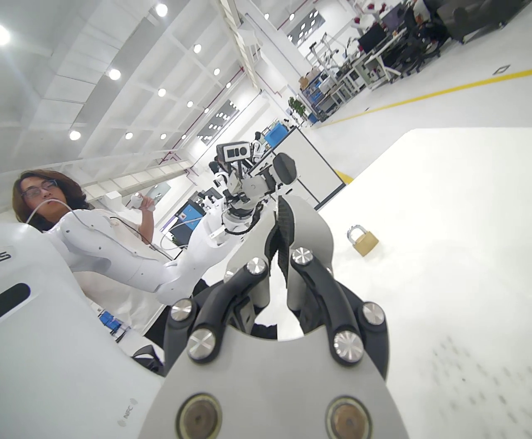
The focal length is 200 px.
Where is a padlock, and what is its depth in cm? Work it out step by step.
Location: (366, 241)
Endpoints: (353, 246), (368, 231)
Size in pixels = √((368 − 353)² + (246 − 231)²) = 21 px
Physical size ≈ 4.1 cm
Distance from the camera = focal length × physical size ÷ size in pixels = 200 × 4.1 ÷ 21 = 39.0 cm
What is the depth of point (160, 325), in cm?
82.4
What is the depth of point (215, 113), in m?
5.965
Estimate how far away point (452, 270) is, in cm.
24.8
